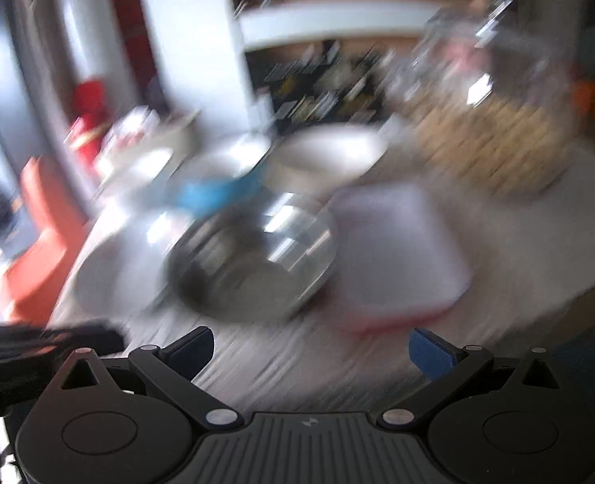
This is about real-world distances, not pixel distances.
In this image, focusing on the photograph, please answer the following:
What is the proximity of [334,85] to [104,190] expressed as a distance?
1.562 ft

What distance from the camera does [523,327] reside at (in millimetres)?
228

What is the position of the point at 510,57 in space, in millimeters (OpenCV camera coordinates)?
(266, -241, 255)

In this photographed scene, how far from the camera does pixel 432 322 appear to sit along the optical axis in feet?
0.797

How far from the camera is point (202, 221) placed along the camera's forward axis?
0.327 meters

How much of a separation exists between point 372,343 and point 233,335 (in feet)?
0.423

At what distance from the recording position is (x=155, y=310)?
31.1 centimetres

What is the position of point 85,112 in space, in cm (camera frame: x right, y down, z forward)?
(-113.2, -70.3, 119.0)

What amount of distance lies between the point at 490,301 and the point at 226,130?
1776mm

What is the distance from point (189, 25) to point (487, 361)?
72.68 inches

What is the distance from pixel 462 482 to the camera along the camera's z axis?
3.2cm

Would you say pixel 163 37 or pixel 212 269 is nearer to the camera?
pixel 212 269

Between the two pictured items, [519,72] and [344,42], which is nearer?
[519,72]

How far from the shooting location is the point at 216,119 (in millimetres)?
1676

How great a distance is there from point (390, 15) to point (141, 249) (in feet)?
6.191

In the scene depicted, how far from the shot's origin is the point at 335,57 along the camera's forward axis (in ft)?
1.696

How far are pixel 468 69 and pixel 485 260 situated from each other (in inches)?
10.36

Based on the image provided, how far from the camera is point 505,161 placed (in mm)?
305

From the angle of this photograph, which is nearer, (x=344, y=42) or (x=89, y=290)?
(x=89, y=290)

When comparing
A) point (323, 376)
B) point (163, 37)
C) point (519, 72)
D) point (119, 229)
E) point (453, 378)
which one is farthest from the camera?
point (163, 37)

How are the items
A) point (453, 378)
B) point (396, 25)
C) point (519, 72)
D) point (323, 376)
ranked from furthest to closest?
point (396, 25), point (519, 72), point (323, 376), point (453, 378)

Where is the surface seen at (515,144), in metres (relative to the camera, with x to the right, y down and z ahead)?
(0.269, -0.127, 0.287)

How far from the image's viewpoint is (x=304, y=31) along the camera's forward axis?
142.6 cm
